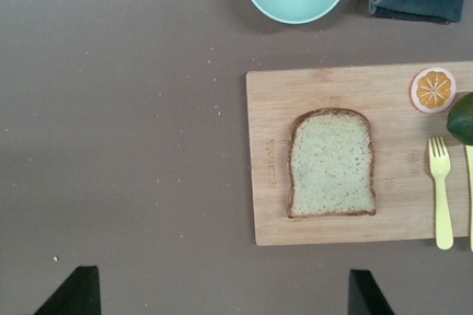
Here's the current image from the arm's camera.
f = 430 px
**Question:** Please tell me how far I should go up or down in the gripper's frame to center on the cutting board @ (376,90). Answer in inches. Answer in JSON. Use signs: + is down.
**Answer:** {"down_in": -2.4}

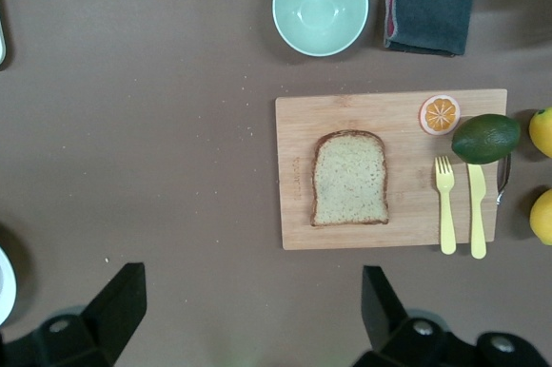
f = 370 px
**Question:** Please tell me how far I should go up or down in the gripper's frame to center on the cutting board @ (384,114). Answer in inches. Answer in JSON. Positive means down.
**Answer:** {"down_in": -2.1}

